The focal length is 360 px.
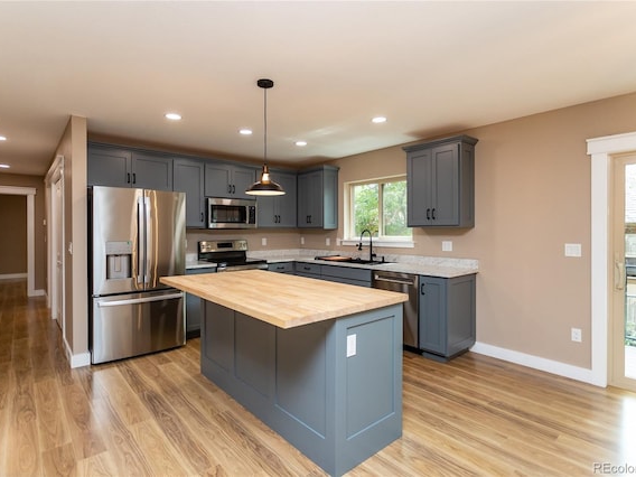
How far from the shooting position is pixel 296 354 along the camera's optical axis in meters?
2.17

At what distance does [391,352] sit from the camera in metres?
2.24

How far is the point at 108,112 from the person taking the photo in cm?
327

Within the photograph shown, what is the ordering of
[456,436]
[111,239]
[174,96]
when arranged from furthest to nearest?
[111,239]
[174,96]
[456,436]

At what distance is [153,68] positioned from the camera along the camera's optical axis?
7.91ft

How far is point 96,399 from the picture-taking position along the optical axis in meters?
2.75

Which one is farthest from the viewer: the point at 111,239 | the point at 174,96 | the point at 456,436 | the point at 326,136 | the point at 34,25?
the point at 326,136

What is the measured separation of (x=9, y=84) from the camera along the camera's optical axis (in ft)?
8.58

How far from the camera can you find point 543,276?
135 inches

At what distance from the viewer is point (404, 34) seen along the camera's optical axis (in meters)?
2.03

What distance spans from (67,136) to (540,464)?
15.6 feet

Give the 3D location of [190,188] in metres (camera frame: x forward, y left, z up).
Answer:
(4.62, 1.65, 0.65)

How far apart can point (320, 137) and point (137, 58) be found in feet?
7.56

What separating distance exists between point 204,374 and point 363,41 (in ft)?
9.59

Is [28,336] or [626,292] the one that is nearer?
[626,292]

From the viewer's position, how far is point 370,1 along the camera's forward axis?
174 cm

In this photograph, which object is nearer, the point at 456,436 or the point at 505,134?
the point at 456,436

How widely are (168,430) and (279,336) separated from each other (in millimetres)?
966

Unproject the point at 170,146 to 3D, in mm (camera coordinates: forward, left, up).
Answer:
(4652, 1928, 1208)

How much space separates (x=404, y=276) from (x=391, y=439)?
188cm

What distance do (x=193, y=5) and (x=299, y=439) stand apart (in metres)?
2.42

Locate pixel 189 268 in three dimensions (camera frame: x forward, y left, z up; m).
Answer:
(4.30, 1.55, -0.36)

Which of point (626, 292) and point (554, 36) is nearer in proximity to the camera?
point (554, 36)
